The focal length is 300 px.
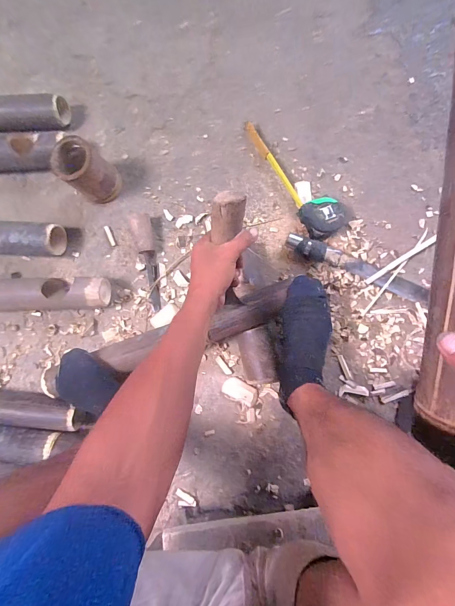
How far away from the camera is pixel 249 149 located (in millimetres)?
656

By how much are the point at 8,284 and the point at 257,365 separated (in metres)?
0.498

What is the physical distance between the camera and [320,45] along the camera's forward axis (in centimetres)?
68.6

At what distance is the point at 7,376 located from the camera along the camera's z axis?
64.2 centimetres

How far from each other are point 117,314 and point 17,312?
0.216 metres

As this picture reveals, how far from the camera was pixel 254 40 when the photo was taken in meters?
0.691

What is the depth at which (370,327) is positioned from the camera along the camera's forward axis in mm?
596

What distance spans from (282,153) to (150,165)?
293 millimetres

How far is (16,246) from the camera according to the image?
1.934ft

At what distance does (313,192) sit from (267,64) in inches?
12.84

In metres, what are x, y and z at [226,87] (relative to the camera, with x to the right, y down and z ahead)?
(-0.001, -0.490, 0.674)

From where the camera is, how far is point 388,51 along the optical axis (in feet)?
2.211

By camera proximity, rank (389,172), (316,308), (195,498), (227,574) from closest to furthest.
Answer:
(227,574), (316,308), (195,498), (389,172)

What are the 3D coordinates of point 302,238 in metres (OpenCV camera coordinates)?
(0.151, -0.129, 0.596)

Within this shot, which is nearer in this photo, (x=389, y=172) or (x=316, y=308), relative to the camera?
(x=316, y=308)

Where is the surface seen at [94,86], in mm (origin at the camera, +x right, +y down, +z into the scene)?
(-310, -505, 693)

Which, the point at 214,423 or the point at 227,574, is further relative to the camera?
the point at 214,423

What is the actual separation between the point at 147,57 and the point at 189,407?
789 mm

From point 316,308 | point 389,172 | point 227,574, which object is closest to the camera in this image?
point 227,574

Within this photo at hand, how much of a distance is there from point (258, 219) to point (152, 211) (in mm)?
233

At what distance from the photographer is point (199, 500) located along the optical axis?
57.6cm

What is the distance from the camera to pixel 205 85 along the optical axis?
0.676 meters

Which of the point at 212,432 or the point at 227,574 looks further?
the point at 212,432
